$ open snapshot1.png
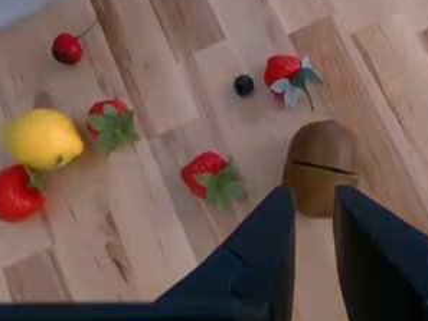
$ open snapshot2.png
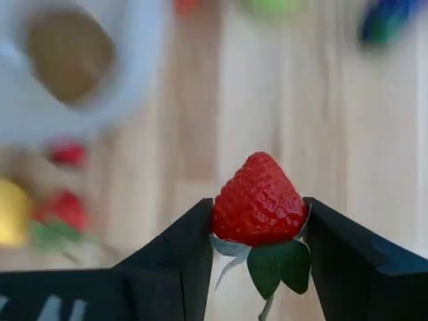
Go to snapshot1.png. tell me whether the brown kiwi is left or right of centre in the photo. Right.
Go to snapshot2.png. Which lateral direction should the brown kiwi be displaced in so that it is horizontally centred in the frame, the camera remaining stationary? Right.
